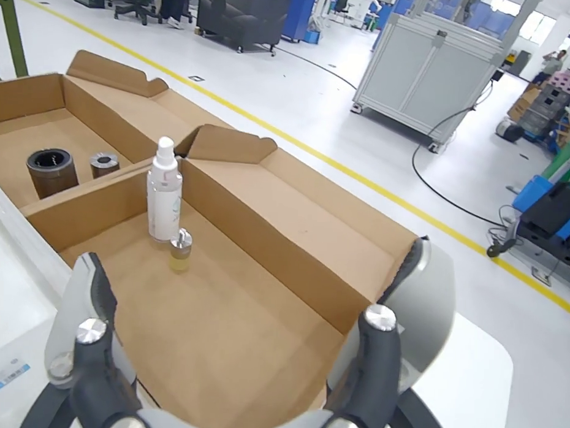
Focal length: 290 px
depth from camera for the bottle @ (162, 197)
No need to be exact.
approx. 13 inches

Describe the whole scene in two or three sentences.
A gripper reaches over an open cardboard box with a divider, holding a few small items such as a spray bottle and some metal cylinders. Behind it is a workshop or industrial space with a pale floor, a yellow floor line, a grey cabinet on wheels and other equipment. A black cable runs across the floor.

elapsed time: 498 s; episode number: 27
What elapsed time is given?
498 s

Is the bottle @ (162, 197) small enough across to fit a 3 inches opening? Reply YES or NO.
YES

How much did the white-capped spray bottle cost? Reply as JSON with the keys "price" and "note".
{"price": null, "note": "The photo doesn't show what the bottle cost, so I can't tell."}

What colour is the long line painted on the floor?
Yellow

